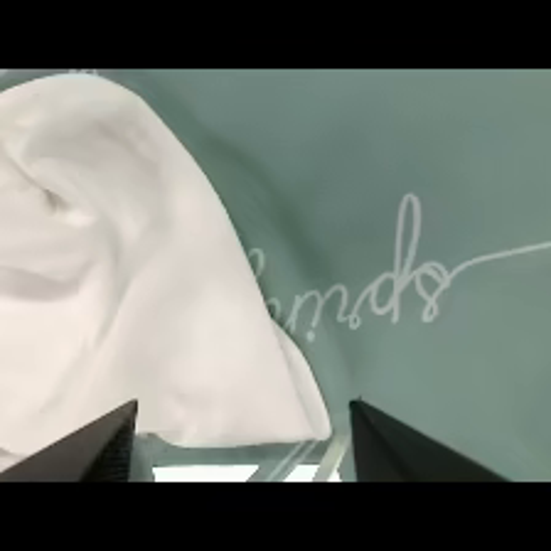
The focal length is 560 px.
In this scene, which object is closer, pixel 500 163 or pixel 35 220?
pixel 500 163

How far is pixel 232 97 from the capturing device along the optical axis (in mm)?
220

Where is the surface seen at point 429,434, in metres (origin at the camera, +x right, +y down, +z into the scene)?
(0.074, 0.050, 0.221)

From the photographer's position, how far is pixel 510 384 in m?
0.20

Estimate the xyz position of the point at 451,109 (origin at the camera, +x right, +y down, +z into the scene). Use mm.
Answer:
(68, -63, 181)

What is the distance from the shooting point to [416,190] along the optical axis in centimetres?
19.5

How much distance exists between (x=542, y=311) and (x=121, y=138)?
181mm

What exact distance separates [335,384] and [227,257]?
71 millimetres

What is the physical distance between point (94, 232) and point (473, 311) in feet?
0.54

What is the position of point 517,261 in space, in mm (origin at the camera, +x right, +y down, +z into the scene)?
(91, -15, 186)

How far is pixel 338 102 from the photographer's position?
199 mm

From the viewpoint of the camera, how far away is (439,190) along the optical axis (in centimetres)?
19.1

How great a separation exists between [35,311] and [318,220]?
0.15 metres

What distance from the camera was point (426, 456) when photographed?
146 millimetres

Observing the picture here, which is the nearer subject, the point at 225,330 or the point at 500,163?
the point at 500,163

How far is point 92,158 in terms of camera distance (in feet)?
0.84

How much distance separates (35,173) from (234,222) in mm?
99

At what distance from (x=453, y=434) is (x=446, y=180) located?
0.314ft

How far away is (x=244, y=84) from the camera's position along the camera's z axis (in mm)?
216

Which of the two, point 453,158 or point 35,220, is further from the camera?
point 35,220

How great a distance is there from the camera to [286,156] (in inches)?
8.50
